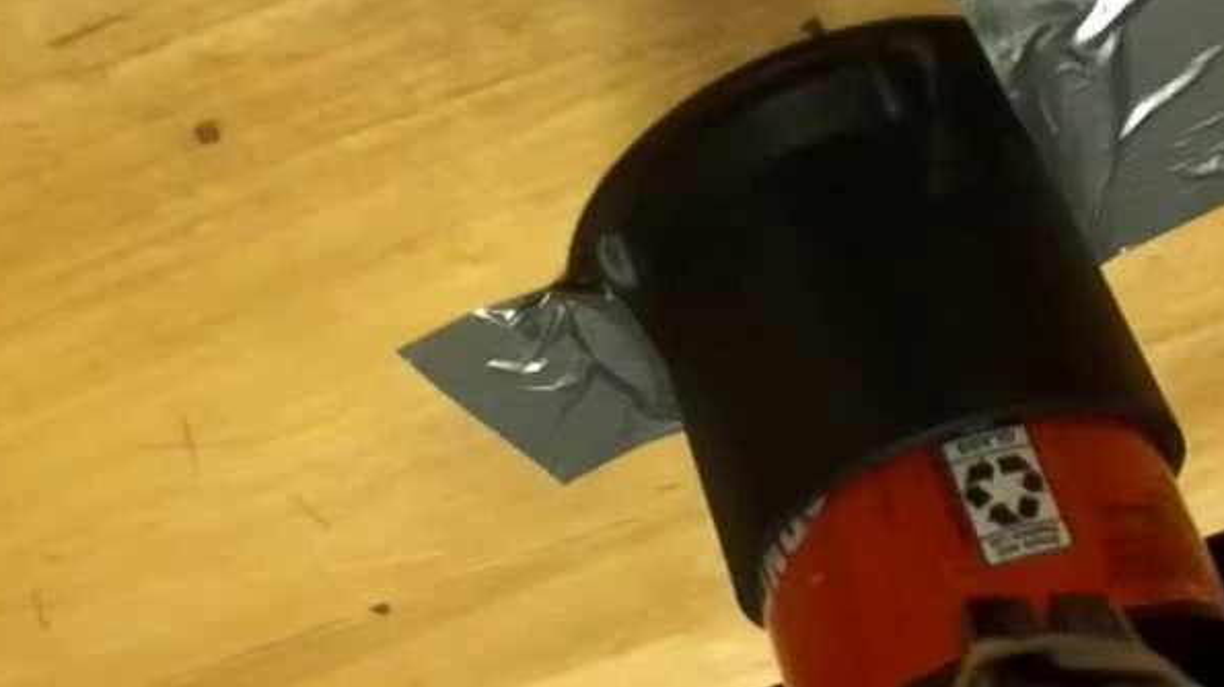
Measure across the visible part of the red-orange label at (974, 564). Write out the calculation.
True span: about 6.3 cm
Edge pixels: (770, 631), (1178, 498)
Apparent span = sqrt((1178 - 770)^2 + (631 - 498)^2) = 429 px
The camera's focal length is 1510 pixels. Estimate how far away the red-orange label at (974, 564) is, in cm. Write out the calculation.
Depth = focal length * true span / apparent span = 1510 * 6.3 / 429 = 22.2 cm
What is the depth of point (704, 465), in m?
0.249
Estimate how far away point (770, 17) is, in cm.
23.6
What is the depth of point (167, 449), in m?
0.290
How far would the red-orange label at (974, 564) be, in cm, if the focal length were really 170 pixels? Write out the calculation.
Depth = focal length * true span / apparent span = 170 * 6.3 / 429 = 2.5 cm
